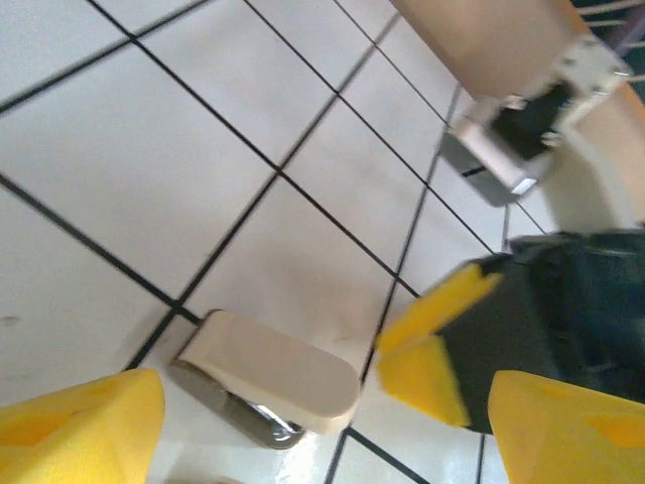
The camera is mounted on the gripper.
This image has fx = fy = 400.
### Checking: how far is the stapler @ (273, 376) from my camera right now? Tell me briefly.
It's 13.4 cm away.

### So how far away from us is the point at (617, 101) in this picture? Tell me briefly.
Approximately 46.0 cm.

### what's the real distance the stapler @ (273, 376) to the point at (617, 101)
Tell me briefly.
Close to 53.0 cm.

### Answer this for the image: the point at (345, 464) closer to the camera than the point at (591, 131)? (Y/N)
Y

